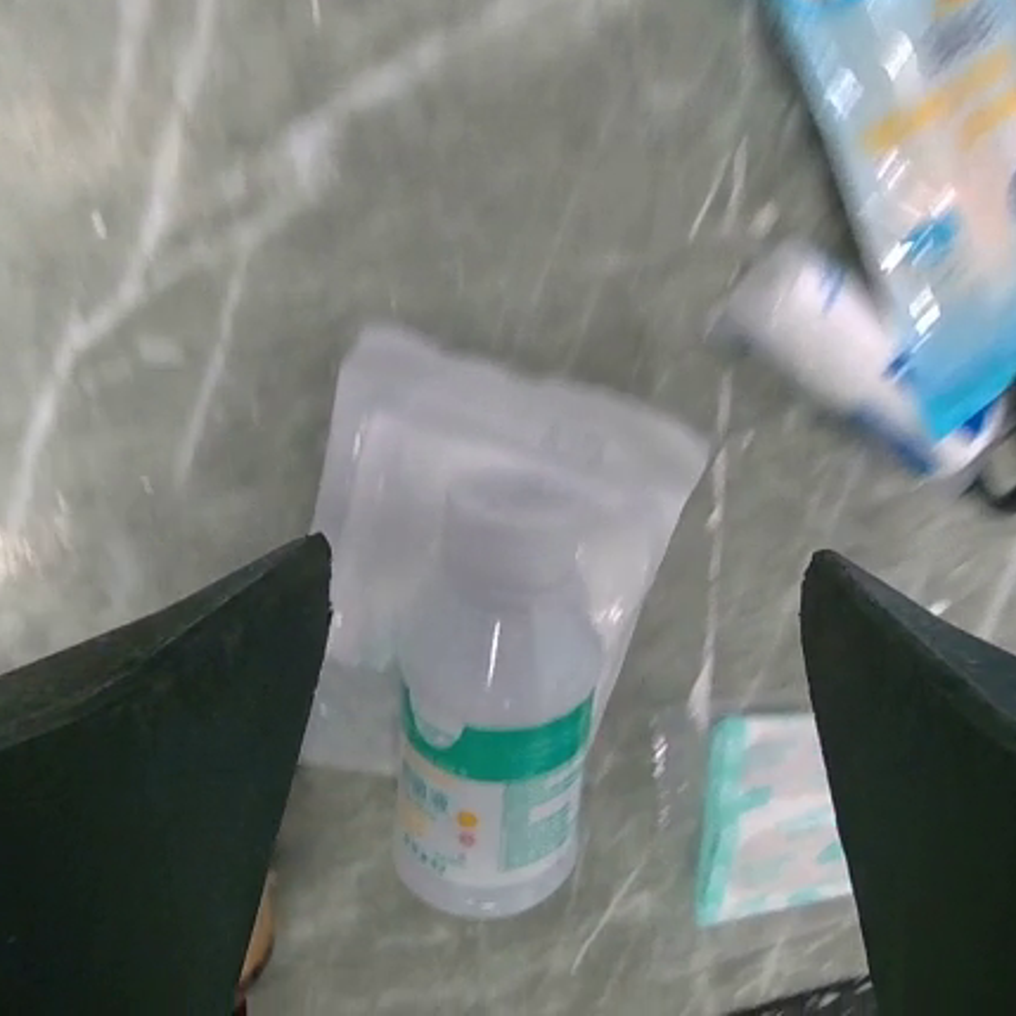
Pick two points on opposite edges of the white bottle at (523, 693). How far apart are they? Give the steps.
Actual span ≈ 4.1 cm
Endpoints: (403, 692), (592, 695)
Span in the image = √((592 - 403)² + (695 - 692)²) = 189 px
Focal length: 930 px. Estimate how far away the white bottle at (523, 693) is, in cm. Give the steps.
Distance from the camera = focal length · actual span / span in the image = 930 · 4.1 / 189 = 20.2 cm
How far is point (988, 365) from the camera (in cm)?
25.8
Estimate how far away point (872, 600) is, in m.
0.116
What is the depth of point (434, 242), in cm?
22.5
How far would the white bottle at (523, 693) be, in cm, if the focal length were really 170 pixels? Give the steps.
Distance from the camera = focal length · actual span / span in the image = 170 · 4.1 / 189 = 3.7 cm
